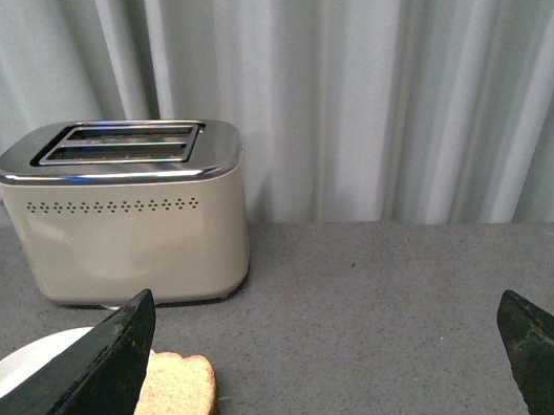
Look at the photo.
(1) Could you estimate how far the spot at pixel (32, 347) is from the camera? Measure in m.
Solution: Estimated at 0.427 m.
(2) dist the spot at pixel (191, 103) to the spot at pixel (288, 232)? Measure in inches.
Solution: My estimate is 9.3 in.
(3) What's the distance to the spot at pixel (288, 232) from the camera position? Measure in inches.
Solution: 25.0 in from the camera.
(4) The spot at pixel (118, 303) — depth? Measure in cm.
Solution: It's 48.5 cm away.
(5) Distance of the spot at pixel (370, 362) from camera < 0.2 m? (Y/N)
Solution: N
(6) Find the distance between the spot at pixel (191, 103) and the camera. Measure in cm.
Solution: Maybe 60.4 cm.
